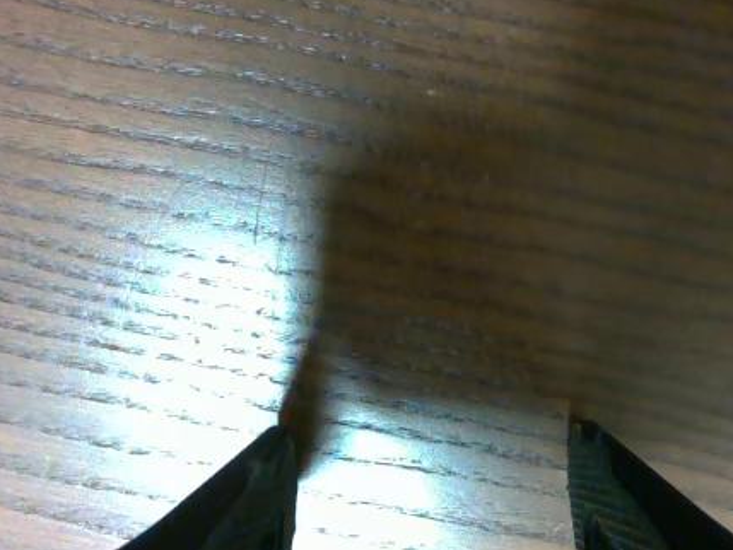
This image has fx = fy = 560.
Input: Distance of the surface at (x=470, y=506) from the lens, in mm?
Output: approx. 99 millimetres
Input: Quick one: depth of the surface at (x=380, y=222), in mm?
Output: approx. 86 millimetres
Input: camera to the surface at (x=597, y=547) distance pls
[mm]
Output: approx. 78 millimetres
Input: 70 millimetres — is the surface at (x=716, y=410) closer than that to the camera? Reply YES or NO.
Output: NO
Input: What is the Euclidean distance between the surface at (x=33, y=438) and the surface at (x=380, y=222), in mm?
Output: approx. 72 millimetres
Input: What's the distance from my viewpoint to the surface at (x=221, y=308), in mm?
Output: approx. 92 millimetres
